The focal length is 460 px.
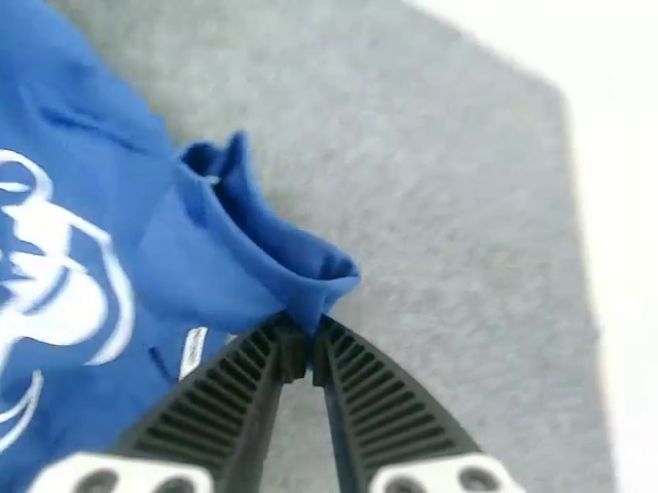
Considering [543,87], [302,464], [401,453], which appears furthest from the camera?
[543,87]

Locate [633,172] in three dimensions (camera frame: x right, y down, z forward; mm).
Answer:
(323, -83, 511)

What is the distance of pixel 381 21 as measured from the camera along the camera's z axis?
0.441 m

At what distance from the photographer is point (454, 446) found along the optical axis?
0.085 metres

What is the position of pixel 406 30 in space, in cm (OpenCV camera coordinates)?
(6.6, -21.3, 45.7)

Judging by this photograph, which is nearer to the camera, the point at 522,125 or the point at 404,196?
the point at 404,196

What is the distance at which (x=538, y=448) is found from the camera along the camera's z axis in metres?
0.394

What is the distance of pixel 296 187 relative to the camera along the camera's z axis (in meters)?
0.345

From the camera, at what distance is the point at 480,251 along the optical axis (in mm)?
426

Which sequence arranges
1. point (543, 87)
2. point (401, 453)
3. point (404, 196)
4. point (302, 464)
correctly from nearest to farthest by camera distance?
1. point (401, 453)
2. point (302, 464)
3. point (404, 196)
4. point (543, 87)

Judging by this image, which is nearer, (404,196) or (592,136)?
(404,196)

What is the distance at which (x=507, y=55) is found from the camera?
1.744 feet

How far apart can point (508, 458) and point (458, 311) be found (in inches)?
4.83

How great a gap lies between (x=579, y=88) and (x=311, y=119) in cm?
36.9

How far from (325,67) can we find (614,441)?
0.435 m

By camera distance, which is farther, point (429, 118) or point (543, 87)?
point (543, 87)

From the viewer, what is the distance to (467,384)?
376 mm

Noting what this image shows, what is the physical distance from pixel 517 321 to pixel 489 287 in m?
0.043

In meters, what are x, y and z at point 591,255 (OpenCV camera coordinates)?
(0.276, 0.009, 0.510)

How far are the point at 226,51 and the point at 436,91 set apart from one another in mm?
209

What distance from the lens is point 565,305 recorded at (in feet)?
1.526

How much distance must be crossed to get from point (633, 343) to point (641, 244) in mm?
105

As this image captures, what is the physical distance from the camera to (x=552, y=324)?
17.65 inches
